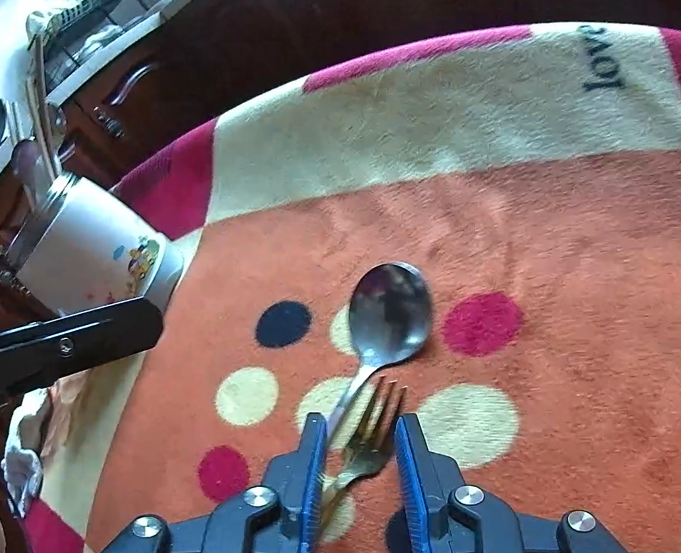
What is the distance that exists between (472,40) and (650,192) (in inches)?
5.32

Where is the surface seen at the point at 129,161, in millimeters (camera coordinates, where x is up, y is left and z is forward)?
(315, 539, 816)

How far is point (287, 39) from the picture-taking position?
2.783 ft

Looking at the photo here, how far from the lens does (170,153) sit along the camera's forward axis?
0.34 metres

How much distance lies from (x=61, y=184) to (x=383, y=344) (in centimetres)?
24.0

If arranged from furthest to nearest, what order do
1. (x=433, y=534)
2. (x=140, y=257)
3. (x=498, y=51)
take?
(x=140, y=257) > (x=498, y=51) > (x=433, y=534)

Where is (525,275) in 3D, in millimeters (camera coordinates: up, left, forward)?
(2, -77, 142)

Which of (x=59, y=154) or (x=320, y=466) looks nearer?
(x=320, y=466)

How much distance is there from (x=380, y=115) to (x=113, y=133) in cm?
85.6

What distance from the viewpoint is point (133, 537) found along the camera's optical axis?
0.175 ft

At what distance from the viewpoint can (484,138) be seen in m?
0.18

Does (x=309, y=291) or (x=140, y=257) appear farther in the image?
(x=140, y=257)

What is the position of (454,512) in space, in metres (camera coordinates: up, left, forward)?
(-0.052, -0.025, 0.068)

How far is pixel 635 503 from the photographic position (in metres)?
0.07

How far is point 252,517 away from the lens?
6.4 cm

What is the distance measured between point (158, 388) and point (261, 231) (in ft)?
0.41

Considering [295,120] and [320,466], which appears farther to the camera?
[295,120]

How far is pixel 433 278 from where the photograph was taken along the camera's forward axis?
163mm

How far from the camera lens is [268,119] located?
0.27 metres

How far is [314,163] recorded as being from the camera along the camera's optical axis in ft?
0.80

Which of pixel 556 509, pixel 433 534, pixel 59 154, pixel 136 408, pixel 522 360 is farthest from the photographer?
pixel 59 154

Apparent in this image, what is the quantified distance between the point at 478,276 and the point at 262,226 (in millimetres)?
153
